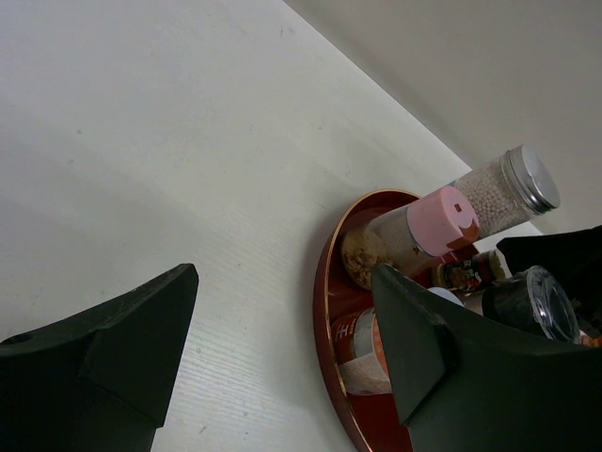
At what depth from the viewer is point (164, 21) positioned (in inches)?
13.01

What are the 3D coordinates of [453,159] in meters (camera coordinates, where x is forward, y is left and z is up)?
(0.590, -0.258, 0.116)

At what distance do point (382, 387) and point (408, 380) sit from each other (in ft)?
0.54

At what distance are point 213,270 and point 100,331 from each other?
0.601ft

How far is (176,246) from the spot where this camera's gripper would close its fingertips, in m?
0.13

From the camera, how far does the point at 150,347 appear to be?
0.10m

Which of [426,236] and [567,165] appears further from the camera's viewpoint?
[567,165]

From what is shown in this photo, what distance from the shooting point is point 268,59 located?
0.40 meters

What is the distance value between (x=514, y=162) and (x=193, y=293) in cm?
26.4

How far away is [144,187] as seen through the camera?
0.26 m

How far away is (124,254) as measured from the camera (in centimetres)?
23.0

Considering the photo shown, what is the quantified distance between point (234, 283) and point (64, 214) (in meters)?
0.12

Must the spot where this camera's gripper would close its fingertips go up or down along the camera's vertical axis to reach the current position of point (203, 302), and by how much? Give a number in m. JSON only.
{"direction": "down", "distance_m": 0.032}

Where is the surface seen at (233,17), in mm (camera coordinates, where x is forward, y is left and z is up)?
(395, 66, 232)

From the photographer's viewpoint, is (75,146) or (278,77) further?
(278,77)

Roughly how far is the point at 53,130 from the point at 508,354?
0.27 metres

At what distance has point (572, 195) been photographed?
645 mm

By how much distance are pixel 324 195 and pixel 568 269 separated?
0.21 metres

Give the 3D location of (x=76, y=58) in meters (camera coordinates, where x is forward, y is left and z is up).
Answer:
(0.264, 0.158, 0.126)

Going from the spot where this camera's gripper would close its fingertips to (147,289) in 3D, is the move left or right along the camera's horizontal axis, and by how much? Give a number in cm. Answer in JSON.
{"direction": "left", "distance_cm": 4.1}

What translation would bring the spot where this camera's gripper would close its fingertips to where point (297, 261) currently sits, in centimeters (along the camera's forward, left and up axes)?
(16.3, -0.8, -0.9)

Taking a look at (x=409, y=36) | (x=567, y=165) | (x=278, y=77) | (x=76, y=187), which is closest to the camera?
(x=76, y=187)

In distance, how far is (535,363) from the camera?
0.05 meters

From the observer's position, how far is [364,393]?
0.888ft

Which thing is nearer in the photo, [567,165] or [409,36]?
[409,36]

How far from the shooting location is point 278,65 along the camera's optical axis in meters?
0.41

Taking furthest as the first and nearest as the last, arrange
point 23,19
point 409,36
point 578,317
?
point 409,36 → point 578,317 → point 23,19
